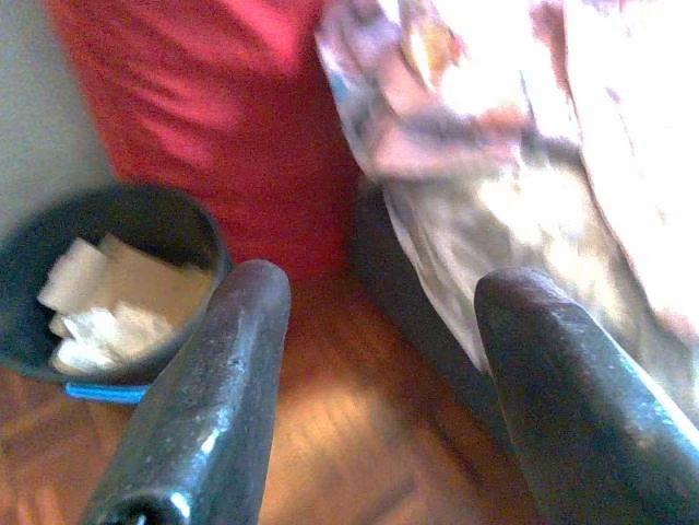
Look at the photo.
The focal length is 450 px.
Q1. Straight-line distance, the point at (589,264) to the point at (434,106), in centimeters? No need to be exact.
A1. My estimate is 23 cm.

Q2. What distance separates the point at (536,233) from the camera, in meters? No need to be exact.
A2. About 0.47 m.

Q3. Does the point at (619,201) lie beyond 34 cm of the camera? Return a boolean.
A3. True

